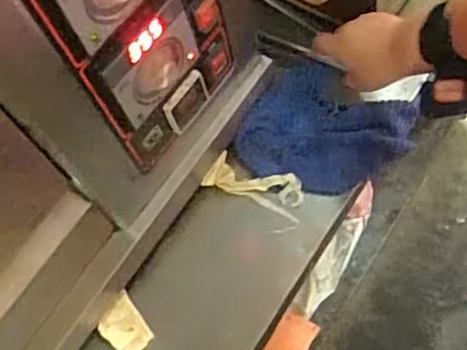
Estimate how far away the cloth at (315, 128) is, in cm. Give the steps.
Opposite edges: (254, 101), (402, 155)
True size ≈ 18.1 cm
Size in the image = sqrt((402 - 254)^2 + (155 - 101)^2) = 158 px
Focal length ≈ 650 px
Distance from the camera = focal length * true size / size in the image = 650 * 18.1 / 158 = 74.5 cm
